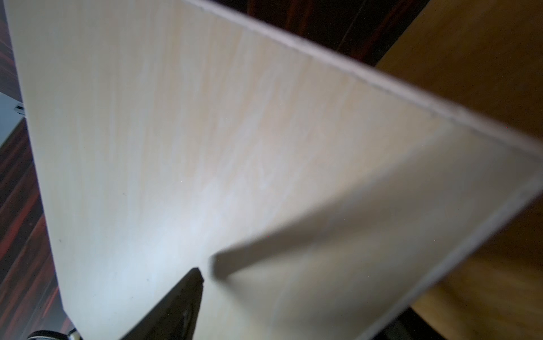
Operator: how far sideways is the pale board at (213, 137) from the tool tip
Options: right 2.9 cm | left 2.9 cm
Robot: left 2.9 cm
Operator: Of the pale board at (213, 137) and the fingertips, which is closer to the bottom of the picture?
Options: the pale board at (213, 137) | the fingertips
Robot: the fingertips
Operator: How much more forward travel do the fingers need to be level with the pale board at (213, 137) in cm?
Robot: 1.1 cm
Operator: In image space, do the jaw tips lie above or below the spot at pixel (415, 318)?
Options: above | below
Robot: above
